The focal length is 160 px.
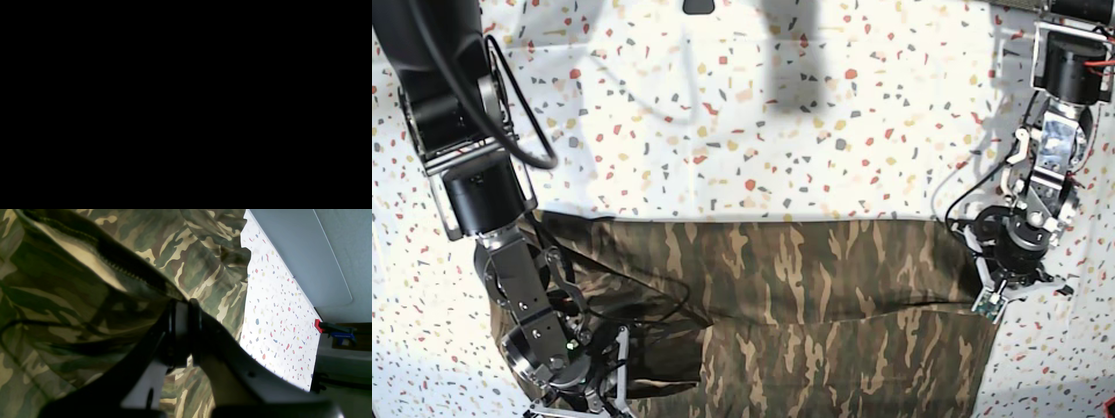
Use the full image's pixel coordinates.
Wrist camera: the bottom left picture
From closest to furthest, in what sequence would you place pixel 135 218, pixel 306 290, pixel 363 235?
pixel 135 218, pixel 363 235, pixel 306 290

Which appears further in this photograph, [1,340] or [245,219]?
[245,219]

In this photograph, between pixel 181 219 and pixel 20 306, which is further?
pixel 181 219

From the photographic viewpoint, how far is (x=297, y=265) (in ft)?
1.339

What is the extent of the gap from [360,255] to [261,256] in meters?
0.196

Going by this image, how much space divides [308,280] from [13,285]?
1.860 ft

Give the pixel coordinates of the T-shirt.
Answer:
[87,296]

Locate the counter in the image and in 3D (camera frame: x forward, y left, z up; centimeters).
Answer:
(276, 310), at (38.6, -21.9, 0.8)

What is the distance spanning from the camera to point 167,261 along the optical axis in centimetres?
22.6

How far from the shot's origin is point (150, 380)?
6.8 cm

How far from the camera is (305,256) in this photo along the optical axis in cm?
38.0

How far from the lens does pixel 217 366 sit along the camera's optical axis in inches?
2.79

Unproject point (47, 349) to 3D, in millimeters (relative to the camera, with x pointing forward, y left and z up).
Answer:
(154, 136, -35)

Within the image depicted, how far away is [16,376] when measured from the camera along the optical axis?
141 mm

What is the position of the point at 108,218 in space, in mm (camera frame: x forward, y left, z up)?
(192, 95, 116)

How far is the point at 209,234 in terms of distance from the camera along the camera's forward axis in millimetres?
262

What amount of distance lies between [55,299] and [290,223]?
16.70 inches

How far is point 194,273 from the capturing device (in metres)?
0.249

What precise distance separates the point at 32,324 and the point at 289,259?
1.645ft
